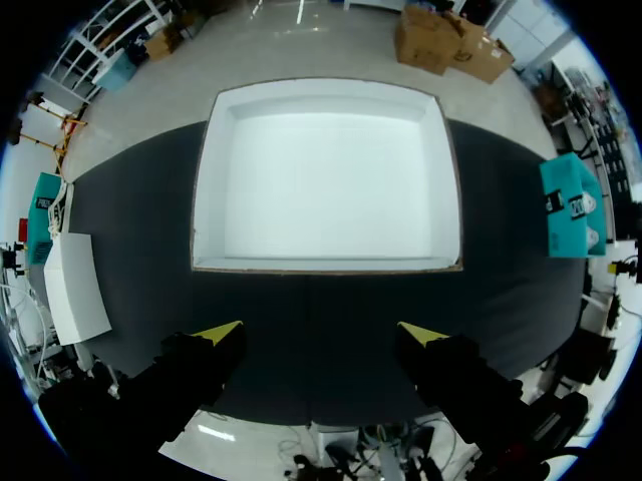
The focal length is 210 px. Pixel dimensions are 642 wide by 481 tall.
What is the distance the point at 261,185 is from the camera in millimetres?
348

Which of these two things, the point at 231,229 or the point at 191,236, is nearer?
the point at 191,236

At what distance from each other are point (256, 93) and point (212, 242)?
0.263 meters

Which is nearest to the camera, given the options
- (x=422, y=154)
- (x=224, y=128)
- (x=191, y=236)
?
(x=191, y=236)

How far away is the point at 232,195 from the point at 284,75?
44.4 centimetres

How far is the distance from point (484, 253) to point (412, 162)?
0.240 meters

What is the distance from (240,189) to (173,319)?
0.310 meters

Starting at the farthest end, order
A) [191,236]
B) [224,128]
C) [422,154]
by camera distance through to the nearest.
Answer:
[422,154]
[224,128]
[191,236]

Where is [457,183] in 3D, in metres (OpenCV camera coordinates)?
(0.199, -0.091, 0.255)

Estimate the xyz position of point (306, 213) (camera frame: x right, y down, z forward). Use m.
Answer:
(-0.025, -0.053, 0.348)

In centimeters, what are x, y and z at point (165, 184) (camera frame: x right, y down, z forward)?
(-34.0, -13.3, 35.4)

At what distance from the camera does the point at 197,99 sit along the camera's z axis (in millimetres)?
456

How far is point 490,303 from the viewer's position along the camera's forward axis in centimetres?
34.8

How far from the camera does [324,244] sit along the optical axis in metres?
0.347

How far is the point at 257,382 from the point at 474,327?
475 mm

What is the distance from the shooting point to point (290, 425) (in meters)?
0.352

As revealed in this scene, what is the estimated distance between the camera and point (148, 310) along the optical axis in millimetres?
353

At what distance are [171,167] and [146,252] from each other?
19.4 cm

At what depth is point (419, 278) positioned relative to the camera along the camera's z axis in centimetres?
34.9

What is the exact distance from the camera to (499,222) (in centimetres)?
34.8

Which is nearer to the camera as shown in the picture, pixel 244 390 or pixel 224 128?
pixel 224 128

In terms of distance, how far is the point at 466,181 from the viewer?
0.349 metres
